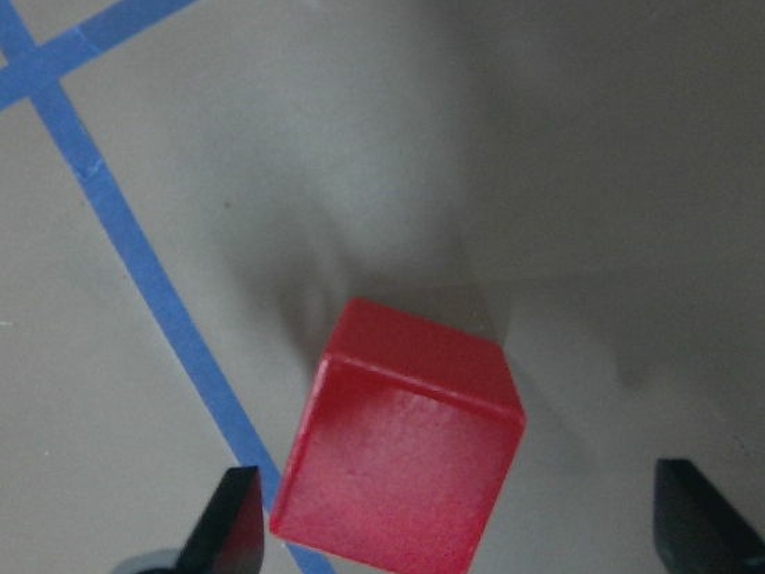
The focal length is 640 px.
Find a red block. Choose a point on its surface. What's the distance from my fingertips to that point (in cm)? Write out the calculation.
Where the fingertips would meet: at (453, 476), depth ≈ 16.0 cm
Red block: at (410, 431), depth ≈ 14.7 cm
Forward = object depth − fingertip depth = 14.7 − 16.0 = -1.3 cm
Right of the fingertips ≈ -1.1 cm
Down from the fingertips ≈ -1.5 cm
Distance = √(forward² + right² + down²) = √((-1.3)² + (-1.1)² + (-1.5)²) = 2.3 cm
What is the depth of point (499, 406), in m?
0.148
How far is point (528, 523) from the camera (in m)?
0.207
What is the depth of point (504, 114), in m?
0.182
